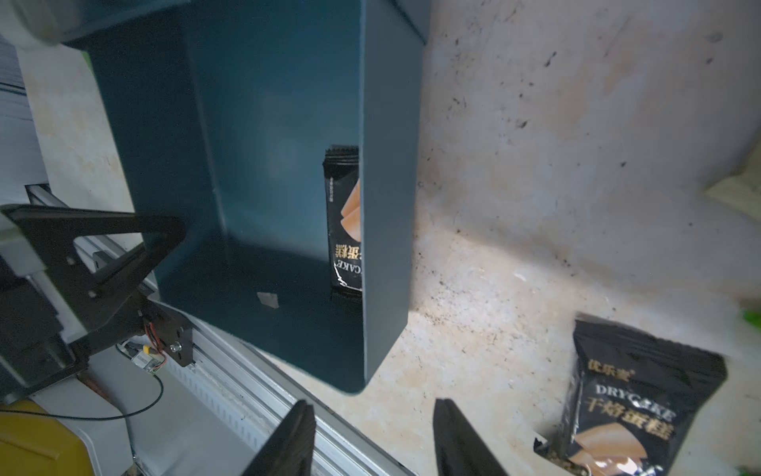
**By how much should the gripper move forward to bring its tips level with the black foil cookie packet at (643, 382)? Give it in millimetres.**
20

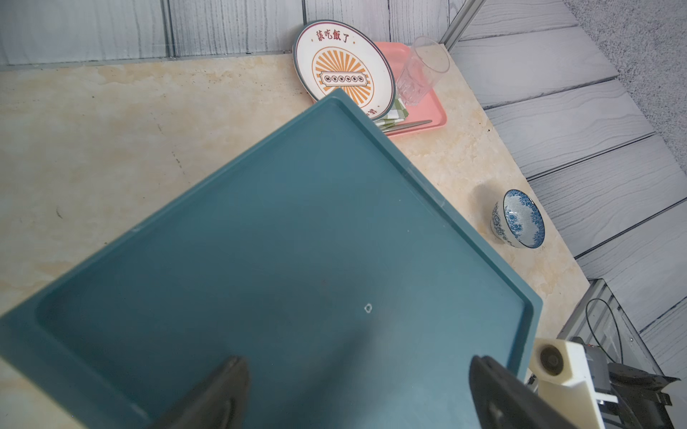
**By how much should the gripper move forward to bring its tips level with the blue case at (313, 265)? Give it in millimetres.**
39

